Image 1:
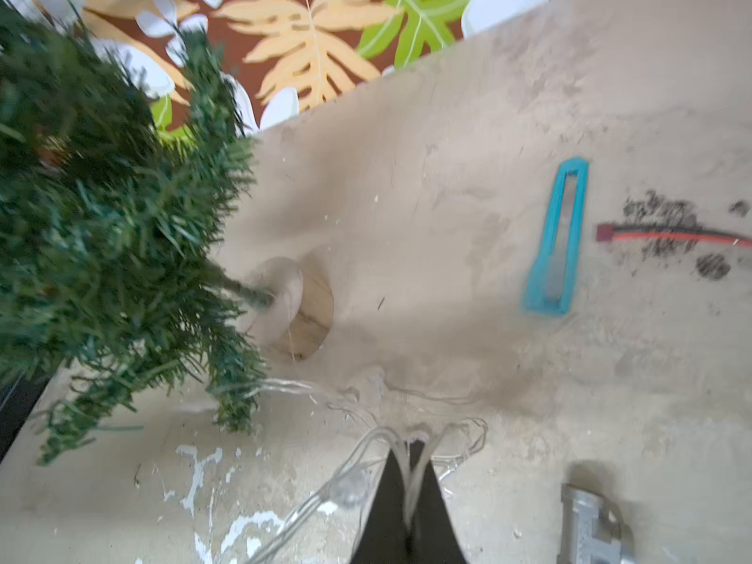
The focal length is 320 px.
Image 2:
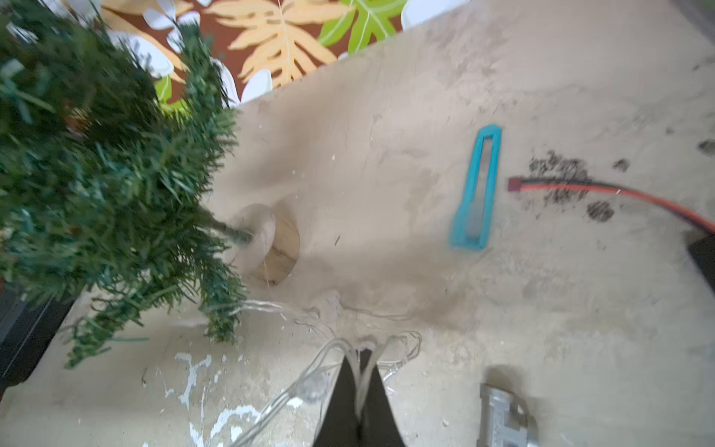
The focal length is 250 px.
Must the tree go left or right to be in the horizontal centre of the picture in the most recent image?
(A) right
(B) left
(A)
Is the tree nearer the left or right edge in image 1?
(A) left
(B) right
(A)
